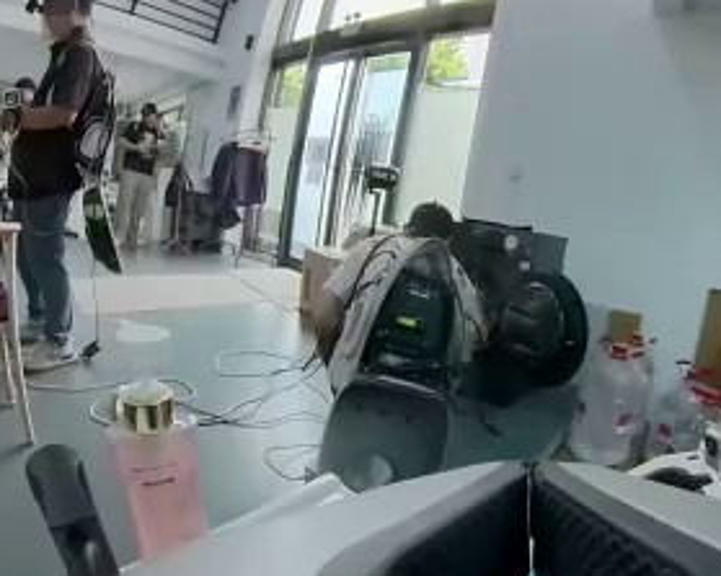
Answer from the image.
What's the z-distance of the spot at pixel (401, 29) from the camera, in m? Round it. Around 3.62 meters.
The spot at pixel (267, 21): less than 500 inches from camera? yes
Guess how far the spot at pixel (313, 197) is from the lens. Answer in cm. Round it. It's roughly 463 centimeters from the lens.
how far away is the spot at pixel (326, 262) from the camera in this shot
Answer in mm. I'd say 3029 millimeters.
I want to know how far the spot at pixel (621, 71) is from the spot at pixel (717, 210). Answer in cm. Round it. Around 116 centimeters.
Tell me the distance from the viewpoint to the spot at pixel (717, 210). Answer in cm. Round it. Looks like 160 centimeters.
